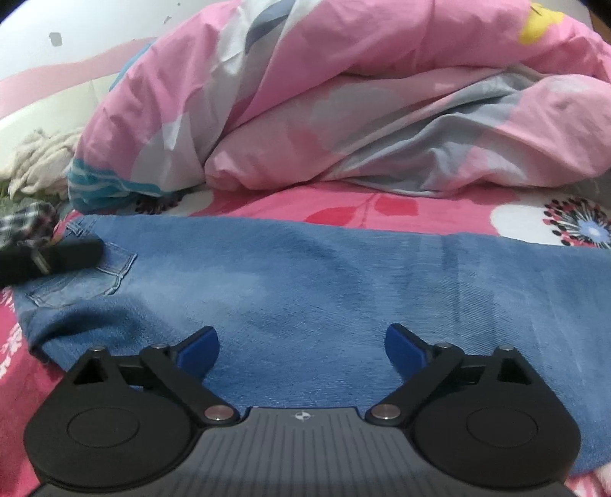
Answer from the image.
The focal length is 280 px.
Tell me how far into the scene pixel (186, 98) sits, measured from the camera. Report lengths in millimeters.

255 mm

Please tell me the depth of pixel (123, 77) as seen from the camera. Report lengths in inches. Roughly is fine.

10 in

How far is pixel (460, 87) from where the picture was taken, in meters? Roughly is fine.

0.23 m

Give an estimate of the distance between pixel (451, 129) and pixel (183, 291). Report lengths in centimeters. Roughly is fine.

29 cm

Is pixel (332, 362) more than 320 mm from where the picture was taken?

no

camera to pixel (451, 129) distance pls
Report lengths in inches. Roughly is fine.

9 in

